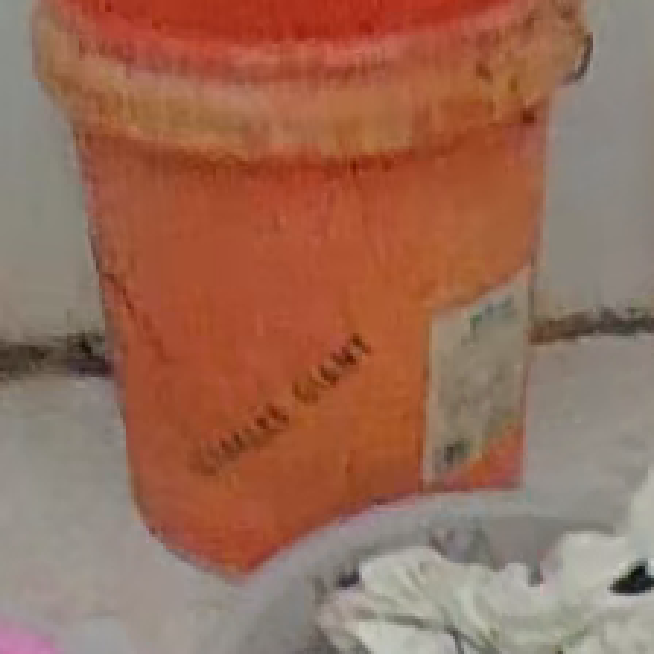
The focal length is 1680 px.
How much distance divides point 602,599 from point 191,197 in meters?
0.294

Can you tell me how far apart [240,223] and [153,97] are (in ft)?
0.343

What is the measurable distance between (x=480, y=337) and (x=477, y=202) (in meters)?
0.100

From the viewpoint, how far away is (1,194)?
3.570 feet

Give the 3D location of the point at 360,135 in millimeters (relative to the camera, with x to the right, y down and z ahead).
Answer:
(17, -97, 862)

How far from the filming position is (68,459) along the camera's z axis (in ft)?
3.838

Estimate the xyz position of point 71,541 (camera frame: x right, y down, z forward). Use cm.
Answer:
(-16.6, 13.9, 108.4)

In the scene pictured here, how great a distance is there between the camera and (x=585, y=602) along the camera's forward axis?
0.814 metres

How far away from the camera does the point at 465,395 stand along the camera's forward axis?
100.0cm

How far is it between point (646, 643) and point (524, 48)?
0.342m

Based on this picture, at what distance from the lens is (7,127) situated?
1.021 meters

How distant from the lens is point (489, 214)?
105.4cm

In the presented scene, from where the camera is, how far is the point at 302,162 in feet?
2.791

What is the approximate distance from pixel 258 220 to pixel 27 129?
7.84 inches

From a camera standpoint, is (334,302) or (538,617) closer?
(538,617)

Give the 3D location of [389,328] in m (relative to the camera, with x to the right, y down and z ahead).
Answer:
(0.039, 0.001, 1.055)

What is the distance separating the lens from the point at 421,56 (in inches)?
33.25

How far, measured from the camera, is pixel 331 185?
0.892 m

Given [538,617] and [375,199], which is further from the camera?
[375,199]

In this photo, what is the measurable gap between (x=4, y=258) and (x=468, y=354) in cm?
36.0
